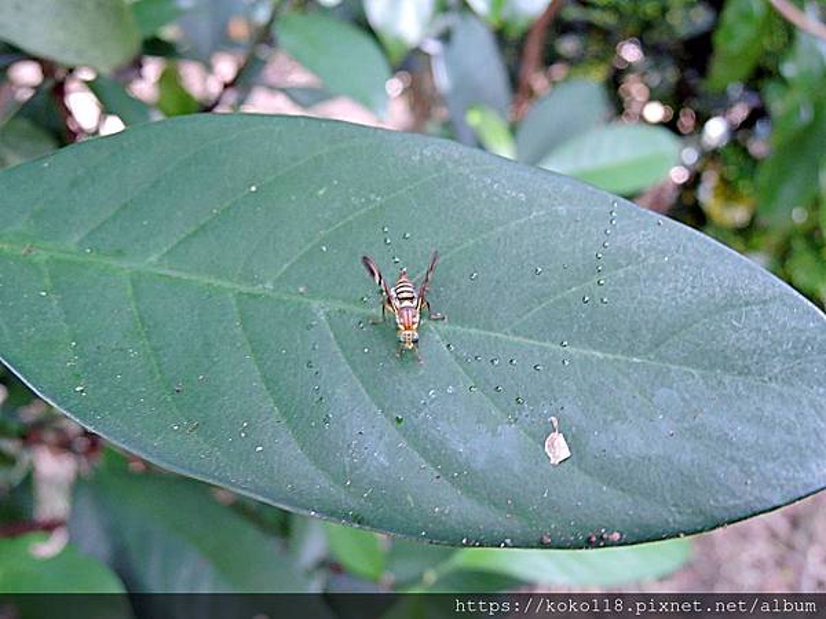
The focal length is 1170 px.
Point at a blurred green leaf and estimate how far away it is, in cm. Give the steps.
Position in the image: (578, 564)
Endpoints: (449, 564), (689, 556)
Size in the image = √((689 − 449)² + (564 − 556)²) = 240 px
Actual size ≈ 4.3 cm
Depth = focal length × actual size ÷ size in the image = 1170 × 4.3 ÷ 240 = 21.0 cm
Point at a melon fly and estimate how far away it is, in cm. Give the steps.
Position in the image: (405, 301)
Endpoints: (368, 256), (420, 362)
Size in the image = √((420 − 368)² + (362 − 256)²) = 118 px
Actual size ≈ 1.2 cm
Depth = focal length × actual size ÷ size in the image = 1170 × 1.2 ÷ 118 = 11.9 cm
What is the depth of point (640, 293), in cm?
11.7
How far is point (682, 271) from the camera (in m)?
0.12
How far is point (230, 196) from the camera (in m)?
0.13
